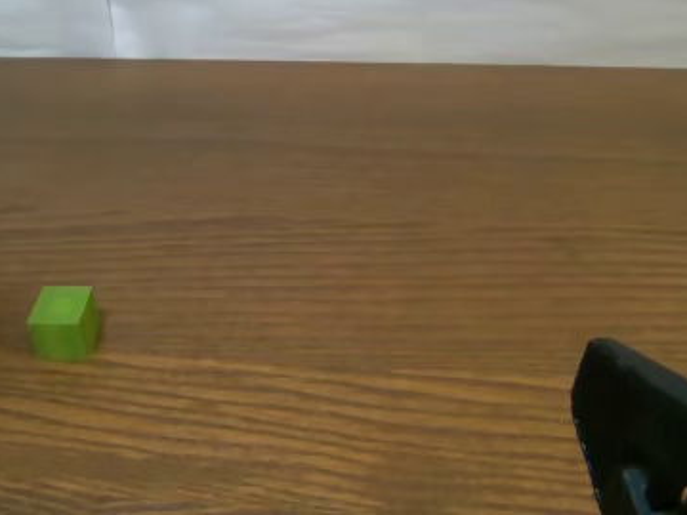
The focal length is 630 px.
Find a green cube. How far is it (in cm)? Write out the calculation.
Position in the image: (63, 321)
Edges: (62, 287), (62, 359)
Apparent size = 359 - 287 = 72 px
Actual size ~ 3.6 cm
Depth = focal length * actual size / apparent size = 630 * 3.6 / 72 = 31.5 cm
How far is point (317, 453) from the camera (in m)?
0.270
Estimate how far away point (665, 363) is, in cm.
30.5
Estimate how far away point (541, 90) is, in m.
0.559
